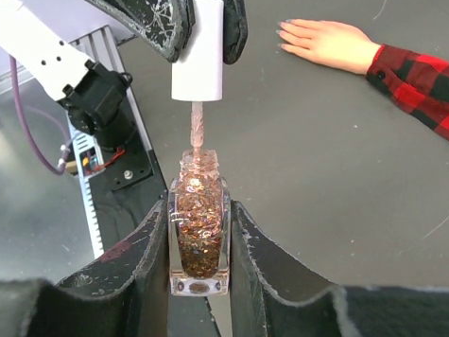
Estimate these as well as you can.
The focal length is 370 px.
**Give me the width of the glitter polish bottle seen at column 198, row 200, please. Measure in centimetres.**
2.0

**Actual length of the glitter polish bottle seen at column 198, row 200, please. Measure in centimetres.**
5.1

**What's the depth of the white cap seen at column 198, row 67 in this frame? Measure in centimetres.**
11.3

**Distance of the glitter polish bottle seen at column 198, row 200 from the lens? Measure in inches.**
4.7

